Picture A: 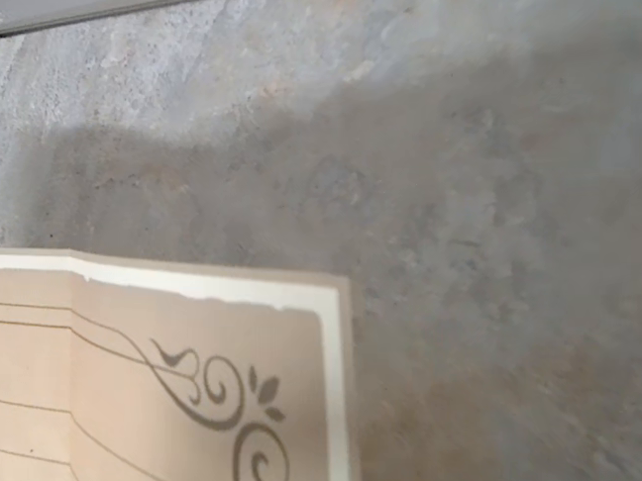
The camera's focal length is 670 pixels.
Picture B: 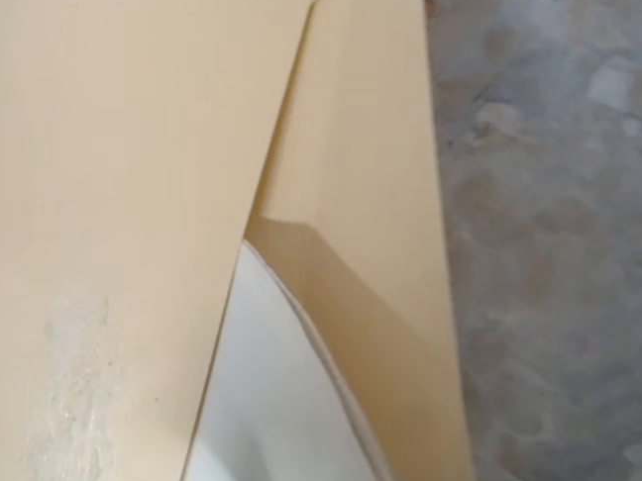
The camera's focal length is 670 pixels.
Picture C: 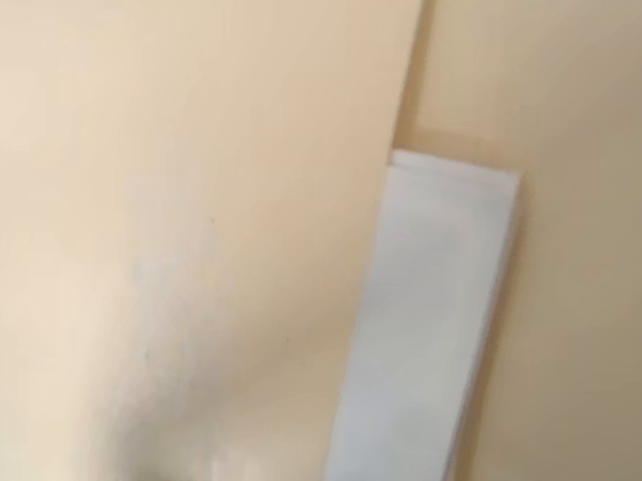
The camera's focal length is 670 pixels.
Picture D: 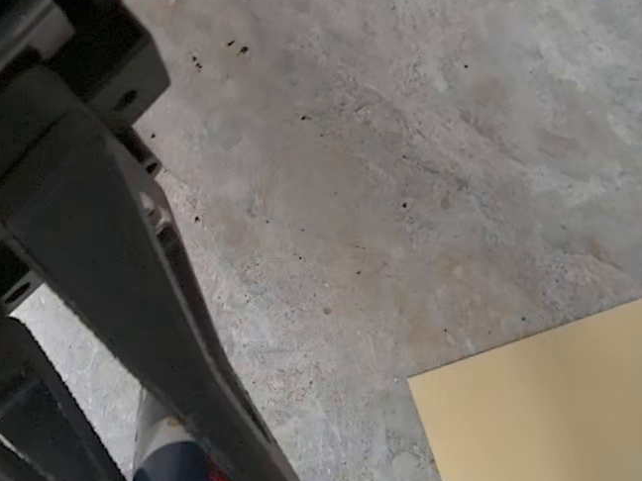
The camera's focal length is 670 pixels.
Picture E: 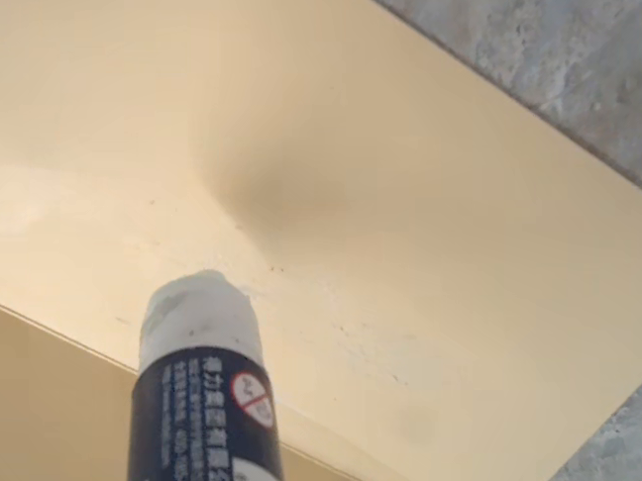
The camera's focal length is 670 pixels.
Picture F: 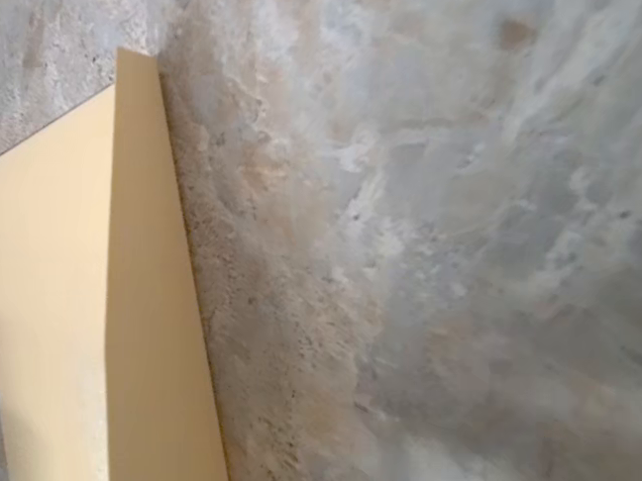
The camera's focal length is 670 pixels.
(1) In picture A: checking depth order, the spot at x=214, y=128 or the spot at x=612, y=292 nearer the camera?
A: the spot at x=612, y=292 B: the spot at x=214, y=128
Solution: A
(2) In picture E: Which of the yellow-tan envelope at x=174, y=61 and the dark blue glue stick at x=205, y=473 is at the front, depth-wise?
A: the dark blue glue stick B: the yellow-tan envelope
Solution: A
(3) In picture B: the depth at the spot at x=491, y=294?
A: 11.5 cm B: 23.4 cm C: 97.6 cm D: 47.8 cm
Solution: A
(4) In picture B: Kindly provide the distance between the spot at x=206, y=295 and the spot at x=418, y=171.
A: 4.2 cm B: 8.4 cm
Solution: A
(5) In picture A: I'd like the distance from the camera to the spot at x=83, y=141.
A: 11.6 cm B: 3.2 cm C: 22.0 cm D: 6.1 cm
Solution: C
